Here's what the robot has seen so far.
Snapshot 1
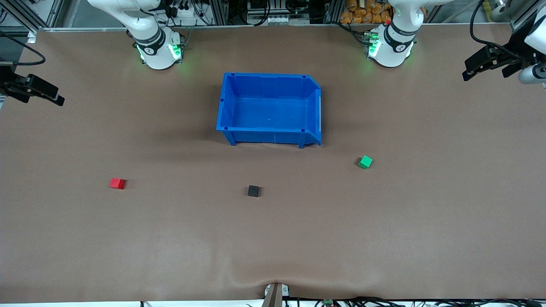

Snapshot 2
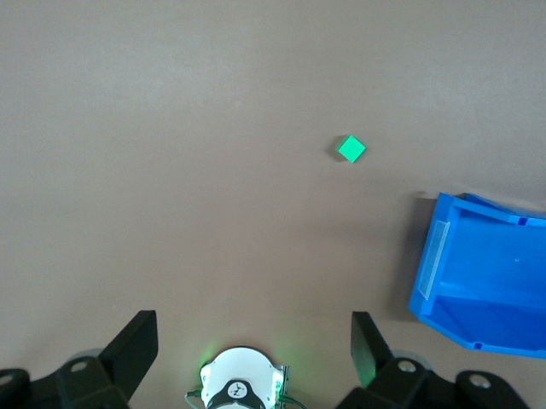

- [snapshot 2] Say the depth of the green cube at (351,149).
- I'd say 57.9 centimeters.
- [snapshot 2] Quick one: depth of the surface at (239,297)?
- Estimated at 67.7 centimeters.
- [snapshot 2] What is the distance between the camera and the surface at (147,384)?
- About 73.5 centimeters.
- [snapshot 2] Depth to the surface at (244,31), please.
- 55.6 centimeters, roughly.
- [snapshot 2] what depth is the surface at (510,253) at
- Estimated at 63.6 centimeters.
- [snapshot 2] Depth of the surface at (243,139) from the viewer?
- It's roughly 60.0 centimeters from the lens.
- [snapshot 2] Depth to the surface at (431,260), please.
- It's roughly 59.6 centimeters from the lens.
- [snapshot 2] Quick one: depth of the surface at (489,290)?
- 65.5 centimeters, roughly.
